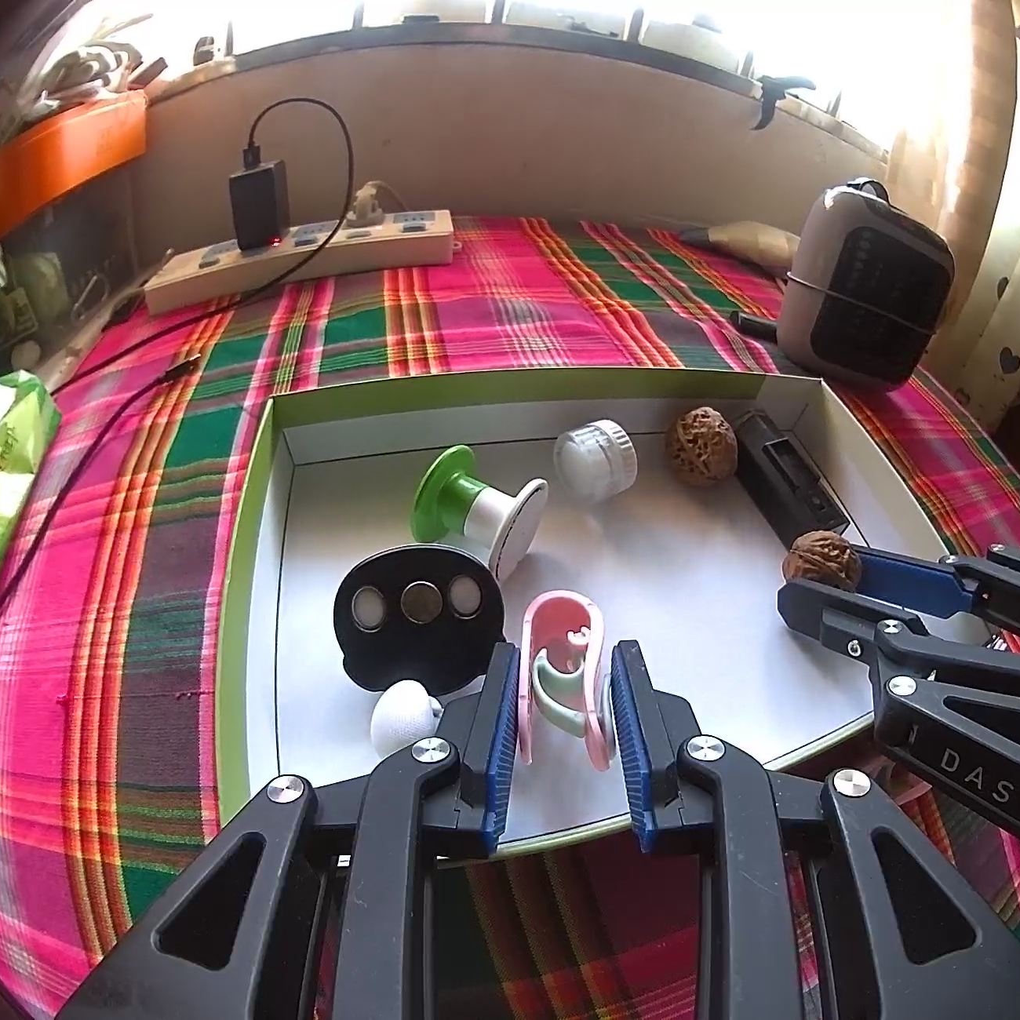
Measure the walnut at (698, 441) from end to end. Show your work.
Physical size ~ 2.9 cm
Endpoints: (686, 413), (717, 482)
Apparent size = sqrt((717 - 686)**2 + (482 - 413)**2) = 76 px
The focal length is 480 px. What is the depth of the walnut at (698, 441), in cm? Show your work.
Depth = focal length * physical size / apparent size = 480 * 2.9 / 76 = 18.3 cm
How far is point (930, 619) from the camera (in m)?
0.15
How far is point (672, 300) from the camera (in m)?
0.32
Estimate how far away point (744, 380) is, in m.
0.20
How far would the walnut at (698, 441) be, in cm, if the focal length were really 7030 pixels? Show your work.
Depth = focal length * physical size / apparent size = 7030 * 2.9 / 76 = 268.2 cm
